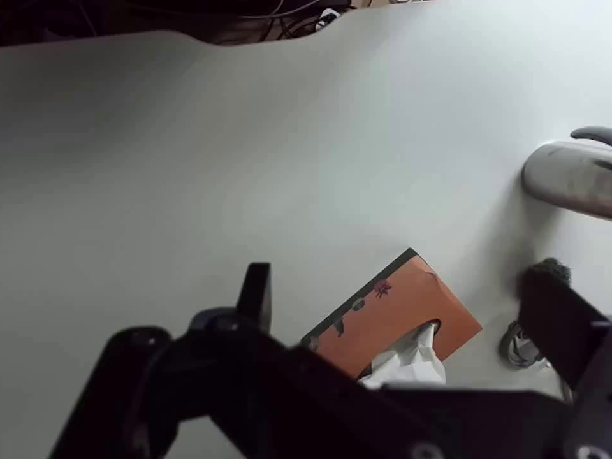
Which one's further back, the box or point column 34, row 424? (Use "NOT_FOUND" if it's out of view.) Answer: Point column 34, row 424
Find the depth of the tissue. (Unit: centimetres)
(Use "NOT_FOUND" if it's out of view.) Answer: Approximately 60.9 cm
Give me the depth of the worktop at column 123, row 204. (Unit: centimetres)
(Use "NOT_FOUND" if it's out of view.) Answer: Approximately 69.2 cm
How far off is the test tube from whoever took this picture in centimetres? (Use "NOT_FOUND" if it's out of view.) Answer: NOT_FOUND
